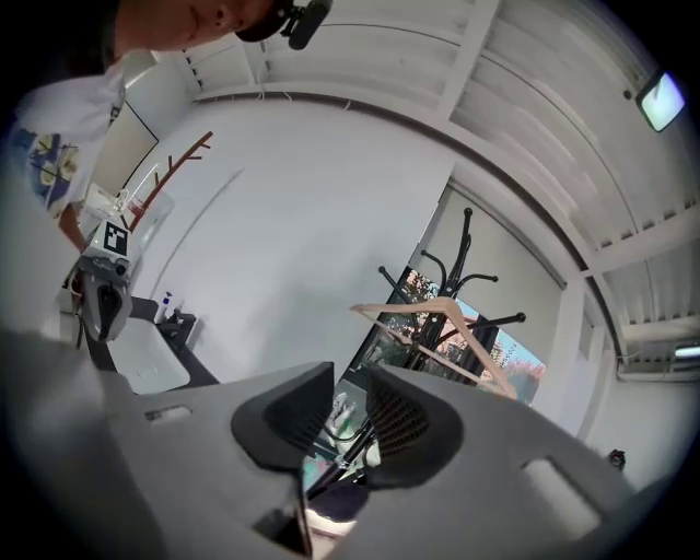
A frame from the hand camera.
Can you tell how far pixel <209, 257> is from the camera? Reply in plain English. Around 0.701 m.
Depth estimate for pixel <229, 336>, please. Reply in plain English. Looks like 0.623 m.
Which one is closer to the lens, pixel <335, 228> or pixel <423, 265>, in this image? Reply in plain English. Closer: pixel <335, 228>
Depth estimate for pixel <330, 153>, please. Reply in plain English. I'd estimate 0.862 m.
